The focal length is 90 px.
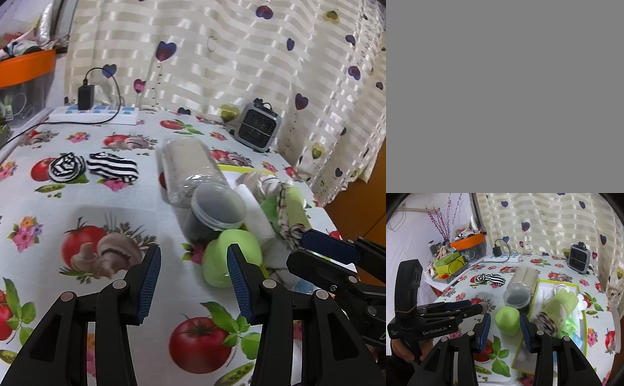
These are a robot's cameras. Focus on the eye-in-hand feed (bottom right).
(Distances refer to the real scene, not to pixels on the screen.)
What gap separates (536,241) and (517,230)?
138 mm

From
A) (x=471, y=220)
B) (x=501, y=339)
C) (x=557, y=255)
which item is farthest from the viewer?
(x=471, y=220)

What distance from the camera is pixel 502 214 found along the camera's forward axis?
1.435ft

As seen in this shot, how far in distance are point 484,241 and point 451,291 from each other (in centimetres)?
52.1

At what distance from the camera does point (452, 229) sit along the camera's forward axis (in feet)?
1.69

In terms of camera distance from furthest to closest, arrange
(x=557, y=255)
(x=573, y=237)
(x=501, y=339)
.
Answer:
(x=557, y=255) > (x=573, y=237) > (x=501, y=339)

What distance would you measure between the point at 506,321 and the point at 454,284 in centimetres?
43.2

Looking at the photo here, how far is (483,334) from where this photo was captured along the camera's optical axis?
0.08 meters

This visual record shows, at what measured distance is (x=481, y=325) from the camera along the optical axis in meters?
0.09

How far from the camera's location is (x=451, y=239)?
0.58 m

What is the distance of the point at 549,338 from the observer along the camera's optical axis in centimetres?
6.6

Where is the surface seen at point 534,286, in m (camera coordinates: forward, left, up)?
(0.269, -0.093, 0.018)

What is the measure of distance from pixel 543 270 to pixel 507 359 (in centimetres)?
39.2

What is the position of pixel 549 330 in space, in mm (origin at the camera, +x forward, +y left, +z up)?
(138, -80, -66)

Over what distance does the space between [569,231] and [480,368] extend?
70.5 centimetres

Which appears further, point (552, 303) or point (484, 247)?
point (484, 247)

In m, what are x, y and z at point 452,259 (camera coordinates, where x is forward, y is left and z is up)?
(0.547, 0.369, 0.239)

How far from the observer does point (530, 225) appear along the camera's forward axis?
0.42 m

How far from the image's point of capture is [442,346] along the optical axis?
53 mm

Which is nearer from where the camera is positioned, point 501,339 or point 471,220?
point 501,339

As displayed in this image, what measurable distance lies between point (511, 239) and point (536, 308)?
0.54m

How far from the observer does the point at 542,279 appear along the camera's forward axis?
29.9 cm

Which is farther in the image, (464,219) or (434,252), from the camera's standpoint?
(434,252)
